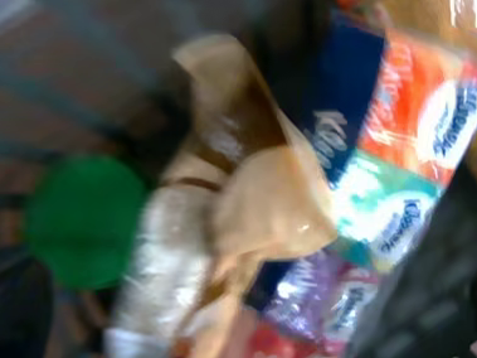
need to line the fingers up with the crumpled brown paper bag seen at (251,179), which way, left or right?
Left.
From the fingertips, how far forward (along the gripper axis) is the crumpled brown paper bag (centimeters)?
7.1 centimeters.
